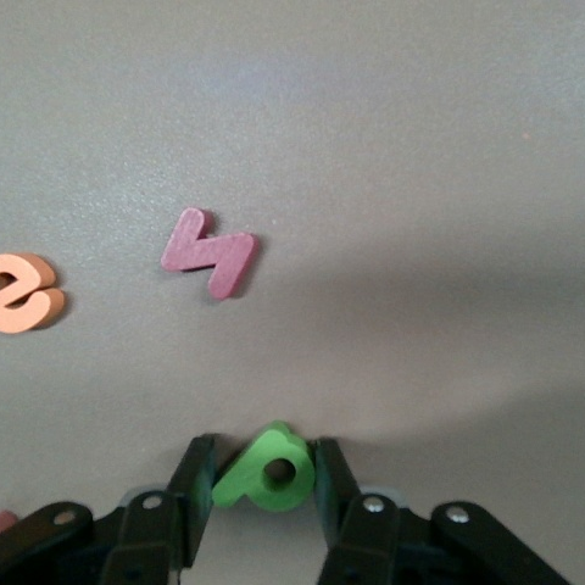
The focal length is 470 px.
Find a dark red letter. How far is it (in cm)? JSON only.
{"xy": [211, 252], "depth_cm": 14.3}
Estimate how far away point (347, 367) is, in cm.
15.2
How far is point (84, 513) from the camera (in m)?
0.112
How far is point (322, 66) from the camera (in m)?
0.142
